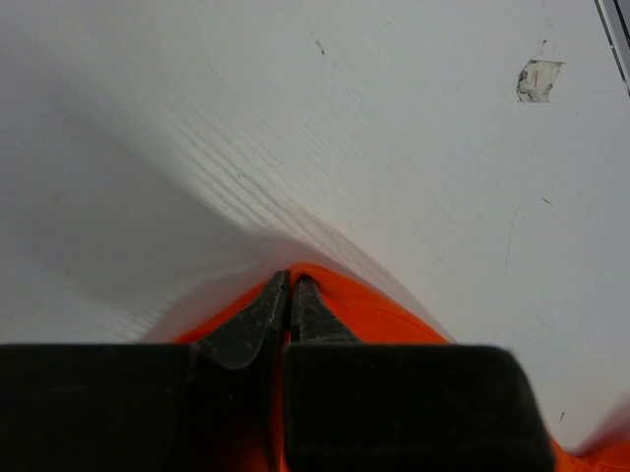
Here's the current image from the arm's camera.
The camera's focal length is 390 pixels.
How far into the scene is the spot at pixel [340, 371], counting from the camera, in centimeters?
Close to 3.3 centimeters.

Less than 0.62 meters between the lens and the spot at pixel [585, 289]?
yes

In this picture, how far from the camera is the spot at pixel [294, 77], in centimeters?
Looks like 14.7 centimeters.

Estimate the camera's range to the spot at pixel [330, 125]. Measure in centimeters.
The camera is 15.8 centimeters from the spot at pixel [330, 125].

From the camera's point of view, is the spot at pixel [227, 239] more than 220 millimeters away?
no

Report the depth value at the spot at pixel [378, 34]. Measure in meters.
0.156 meters or so.

